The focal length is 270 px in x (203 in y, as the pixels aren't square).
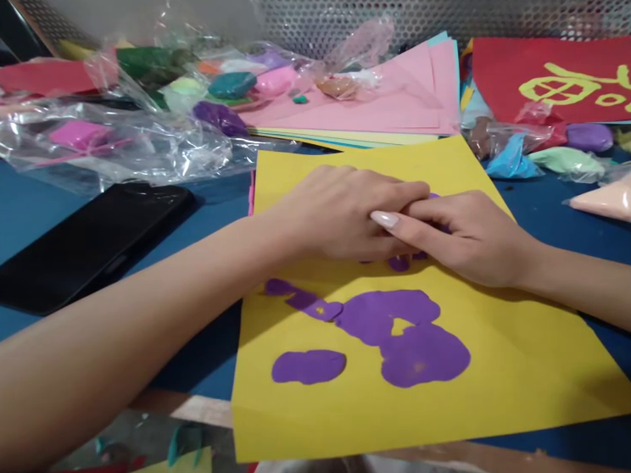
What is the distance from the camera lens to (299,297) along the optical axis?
18.8 cm

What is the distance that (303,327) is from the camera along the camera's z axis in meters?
0.174

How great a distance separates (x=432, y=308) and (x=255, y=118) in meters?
0.356

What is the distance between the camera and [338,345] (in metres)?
0.163

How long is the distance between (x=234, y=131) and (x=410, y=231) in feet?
0.900

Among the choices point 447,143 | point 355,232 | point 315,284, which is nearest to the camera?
point 355,232

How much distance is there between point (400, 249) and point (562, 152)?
0.679 ft

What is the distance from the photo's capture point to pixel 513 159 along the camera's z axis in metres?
0.216

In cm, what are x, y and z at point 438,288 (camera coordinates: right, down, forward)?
(8.4, 4.7, 17.2)

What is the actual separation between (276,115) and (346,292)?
0.313 meters

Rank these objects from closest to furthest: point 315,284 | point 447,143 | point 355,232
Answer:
point 355,232, point 315,284, point 447,143

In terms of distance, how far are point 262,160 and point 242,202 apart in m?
0.057

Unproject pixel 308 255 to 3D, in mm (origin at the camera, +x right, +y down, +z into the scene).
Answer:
(-3, 14, 160)

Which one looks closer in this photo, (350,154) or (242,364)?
(242,364)

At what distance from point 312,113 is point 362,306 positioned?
32.1 centimetres

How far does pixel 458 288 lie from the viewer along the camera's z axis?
169 mm

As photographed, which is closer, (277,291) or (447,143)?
(277,291)

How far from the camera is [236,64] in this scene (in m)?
0.406

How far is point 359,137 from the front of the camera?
11.68 inches

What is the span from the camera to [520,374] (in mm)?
130

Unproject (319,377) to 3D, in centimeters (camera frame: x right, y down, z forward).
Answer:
(0.3, 10.3, 15.3)

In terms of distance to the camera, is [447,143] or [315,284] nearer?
[315,284]

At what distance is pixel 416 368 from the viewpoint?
0.145 metres
